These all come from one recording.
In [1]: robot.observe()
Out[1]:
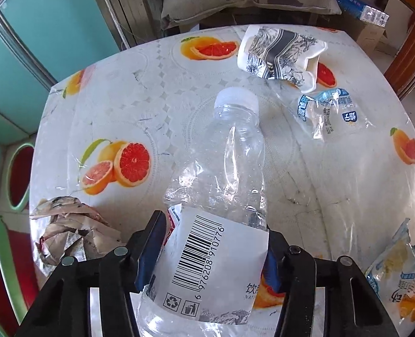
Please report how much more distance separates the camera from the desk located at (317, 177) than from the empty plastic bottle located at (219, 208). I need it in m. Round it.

0.04

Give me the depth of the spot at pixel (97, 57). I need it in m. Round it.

0.45

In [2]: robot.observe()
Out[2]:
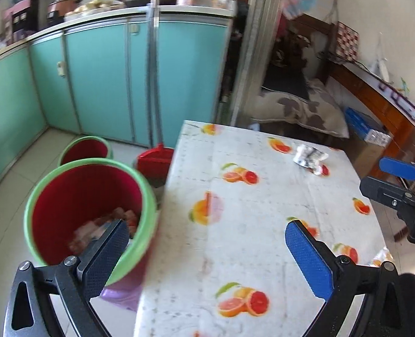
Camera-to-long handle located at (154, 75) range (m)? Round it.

0.57

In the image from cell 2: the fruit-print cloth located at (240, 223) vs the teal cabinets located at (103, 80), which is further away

teal cabinets

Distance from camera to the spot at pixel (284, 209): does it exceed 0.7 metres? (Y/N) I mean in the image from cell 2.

N.

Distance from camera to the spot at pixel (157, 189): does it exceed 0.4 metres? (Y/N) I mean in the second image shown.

Y.

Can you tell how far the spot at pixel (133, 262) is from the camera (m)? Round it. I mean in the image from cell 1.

0.07

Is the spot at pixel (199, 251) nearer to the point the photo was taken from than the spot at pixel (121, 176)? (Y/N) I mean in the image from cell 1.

Y.

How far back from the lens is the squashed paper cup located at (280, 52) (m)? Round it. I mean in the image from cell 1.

0.15

